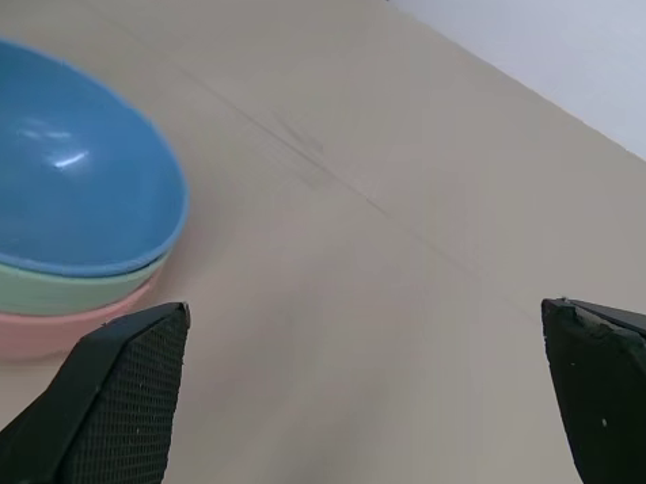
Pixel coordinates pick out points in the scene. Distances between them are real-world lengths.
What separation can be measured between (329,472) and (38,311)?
154 mm

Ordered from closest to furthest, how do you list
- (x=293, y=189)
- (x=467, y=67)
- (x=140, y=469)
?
(x=140, y=469) → (x=293, y=189) → (x=467, y=67)

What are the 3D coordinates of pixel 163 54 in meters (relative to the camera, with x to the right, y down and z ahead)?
(-0.134, -0.157, 0.450)

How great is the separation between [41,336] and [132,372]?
0.564 ft

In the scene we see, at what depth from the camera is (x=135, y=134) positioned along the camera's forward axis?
294 millimetres

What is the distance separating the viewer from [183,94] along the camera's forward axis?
1.394 ft

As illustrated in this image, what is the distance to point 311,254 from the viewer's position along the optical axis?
0.36m

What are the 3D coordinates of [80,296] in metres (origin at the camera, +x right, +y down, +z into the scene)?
(-0.097, 0.022, 0.211)

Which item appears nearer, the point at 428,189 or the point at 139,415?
the point at 139,415

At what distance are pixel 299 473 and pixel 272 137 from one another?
0.864 ft

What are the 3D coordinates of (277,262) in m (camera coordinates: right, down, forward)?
(-0.029, 0.013, 0.343)

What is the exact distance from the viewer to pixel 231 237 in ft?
1.12

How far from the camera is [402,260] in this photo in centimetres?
38.9

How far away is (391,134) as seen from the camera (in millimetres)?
497

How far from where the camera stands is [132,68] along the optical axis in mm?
422

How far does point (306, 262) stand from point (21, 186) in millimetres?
171

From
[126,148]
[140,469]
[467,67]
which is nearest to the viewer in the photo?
[140,469]

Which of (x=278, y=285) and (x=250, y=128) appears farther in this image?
(x=250, y=128)

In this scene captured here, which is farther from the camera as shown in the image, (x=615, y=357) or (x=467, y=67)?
(x=467, y=67)

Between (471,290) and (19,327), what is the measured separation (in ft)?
0.97

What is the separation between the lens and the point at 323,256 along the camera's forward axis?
0.36 meters

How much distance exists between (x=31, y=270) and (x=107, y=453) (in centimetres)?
15.3

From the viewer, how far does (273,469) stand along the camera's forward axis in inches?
9.94
